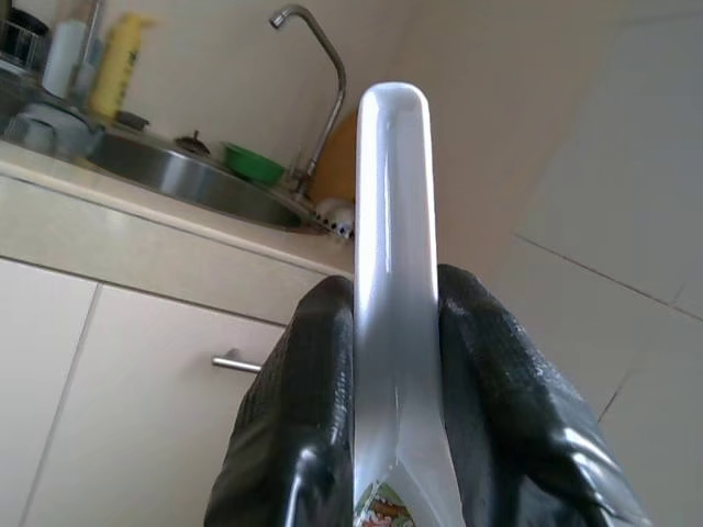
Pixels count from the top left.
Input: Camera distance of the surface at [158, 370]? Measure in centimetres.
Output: 50 centimetres
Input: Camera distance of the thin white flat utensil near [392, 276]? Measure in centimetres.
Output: 9 centimetres
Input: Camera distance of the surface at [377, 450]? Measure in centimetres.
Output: 9 centimetres
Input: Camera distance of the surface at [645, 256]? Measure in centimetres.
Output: 41 centimetres
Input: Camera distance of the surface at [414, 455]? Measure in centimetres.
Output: 9 centimetres
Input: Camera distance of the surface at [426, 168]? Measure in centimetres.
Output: 10 centimetres
